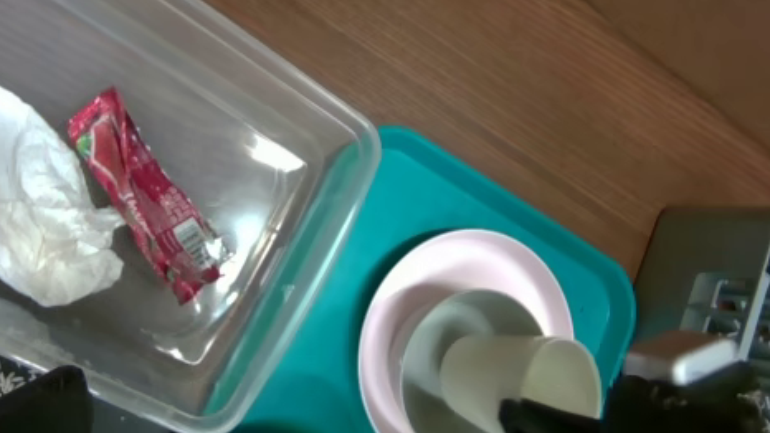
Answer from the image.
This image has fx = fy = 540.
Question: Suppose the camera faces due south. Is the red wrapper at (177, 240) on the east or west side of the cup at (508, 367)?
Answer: east

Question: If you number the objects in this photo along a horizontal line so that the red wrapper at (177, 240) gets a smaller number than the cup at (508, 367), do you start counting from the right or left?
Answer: left

